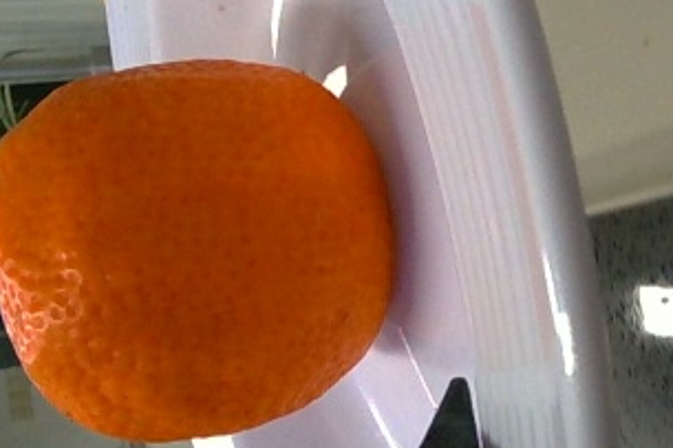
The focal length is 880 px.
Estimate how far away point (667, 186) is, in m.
0.23
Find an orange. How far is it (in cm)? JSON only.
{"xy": [193, 241], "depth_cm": 13.2}
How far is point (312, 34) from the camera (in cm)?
17.1
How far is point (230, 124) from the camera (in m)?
0.14
